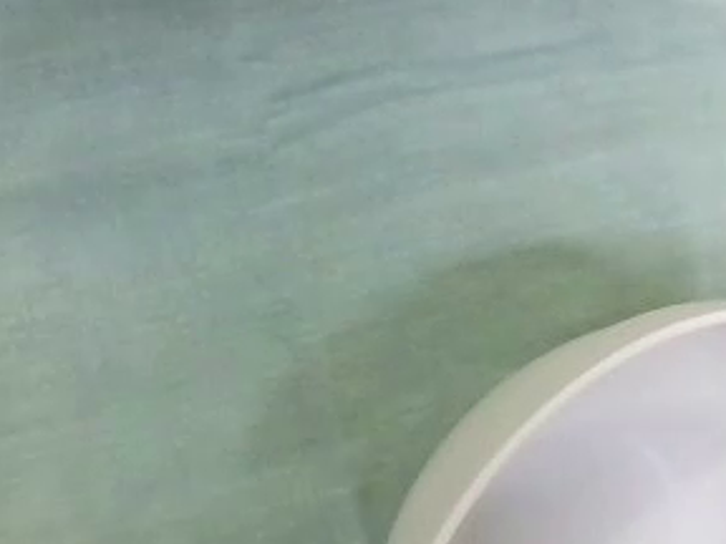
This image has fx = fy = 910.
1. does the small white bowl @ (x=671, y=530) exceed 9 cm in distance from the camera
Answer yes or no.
Yes.
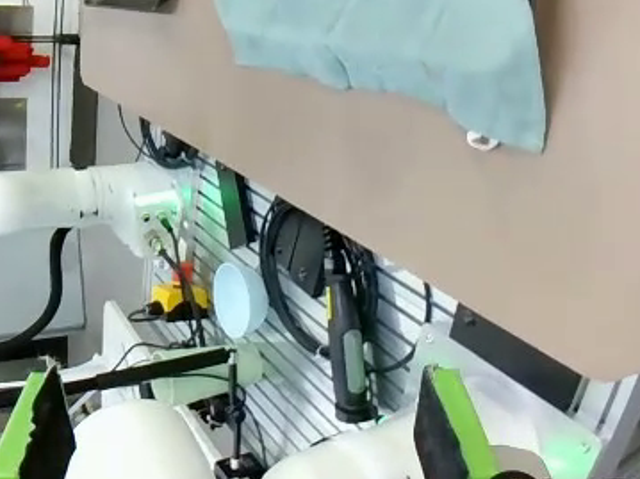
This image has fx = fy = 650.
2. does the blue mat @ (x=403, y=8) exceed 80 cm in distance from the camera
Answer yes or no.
No.
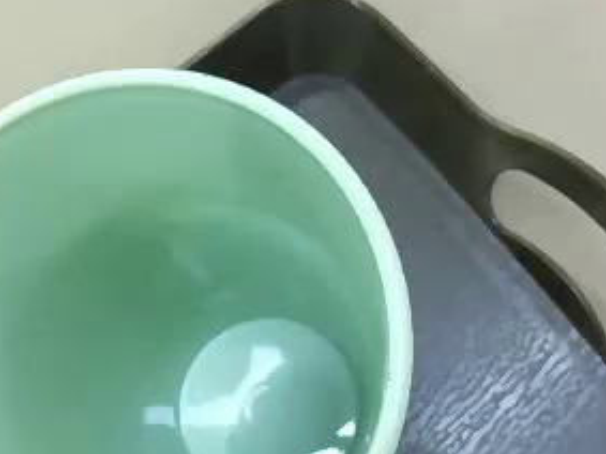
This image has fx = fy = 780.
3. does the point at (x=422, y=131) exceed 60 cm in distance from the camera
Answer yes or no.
No.
